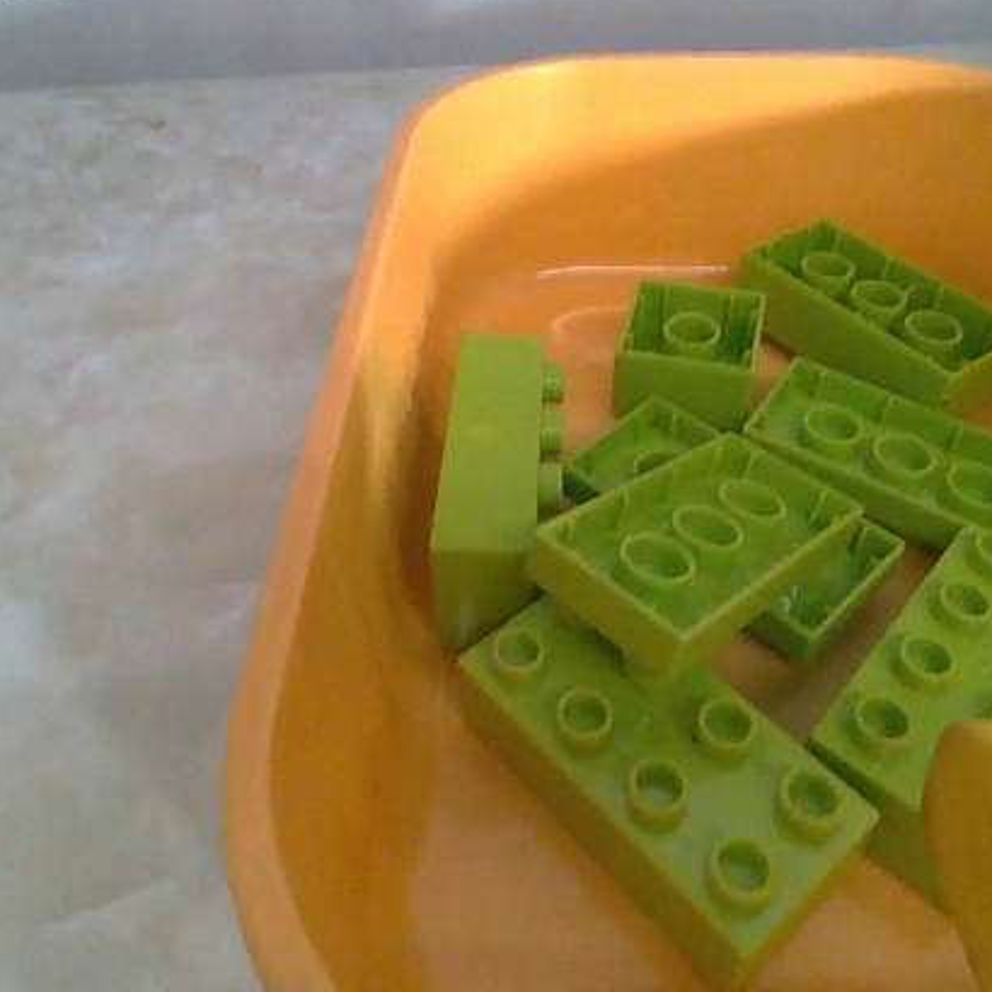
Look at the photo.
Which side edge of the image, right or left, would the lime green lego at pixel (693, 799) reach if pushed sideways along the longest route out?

Left

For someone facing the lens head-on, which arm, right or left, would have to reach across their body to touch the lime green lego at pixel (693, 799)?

Right

